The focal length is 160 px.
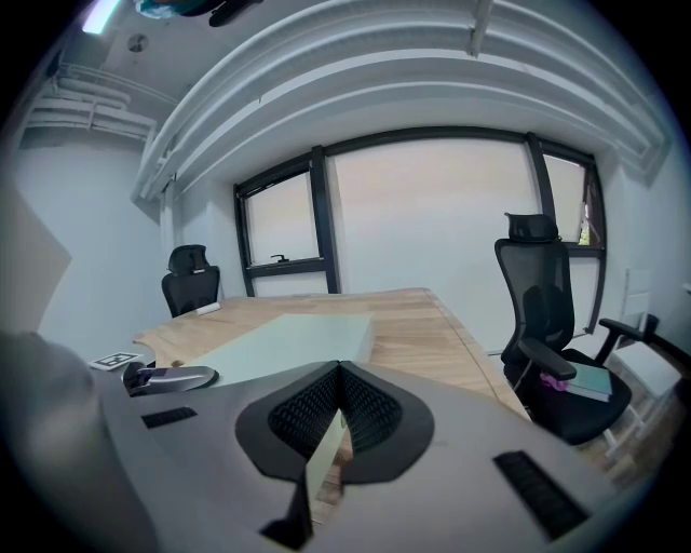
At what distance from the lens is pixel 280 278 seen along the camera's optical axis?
54.82 inches

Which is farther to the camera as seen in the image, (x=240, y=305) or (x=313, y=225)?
(x=313, y=225)

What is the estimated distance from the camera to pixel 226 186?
1235 millimetres

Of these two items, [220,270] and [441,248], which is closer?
[441,248]

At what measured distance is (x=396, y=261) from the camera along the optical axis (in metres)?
1.11

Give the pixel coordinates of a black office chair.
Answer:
[537,308]

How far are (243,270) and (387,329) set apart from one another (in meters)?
1.52

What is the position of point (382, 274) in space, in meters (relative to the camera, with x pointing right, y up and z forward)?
(0.270, 0.038, 1.160)

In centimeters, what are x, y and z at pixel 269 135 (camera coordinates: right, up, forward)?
(-53.8, 102.7, 87.2)

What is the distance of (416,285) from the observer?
1.10 metres

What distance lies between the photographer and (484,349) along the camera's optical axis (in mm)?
1017

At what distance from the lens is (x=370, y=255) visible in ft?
3.80

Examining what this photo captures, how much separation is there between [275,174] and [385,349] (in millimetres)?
1529

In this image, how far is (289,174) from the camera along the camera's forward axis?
3.845ft

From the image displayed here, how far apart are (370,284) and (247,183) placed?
1.49 meters

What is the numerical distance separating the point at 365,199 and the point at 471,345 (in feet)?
3.56

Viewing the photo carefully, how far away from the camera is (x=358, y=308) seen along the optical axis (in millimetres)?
628

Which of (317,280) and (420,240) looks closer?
(420,240)
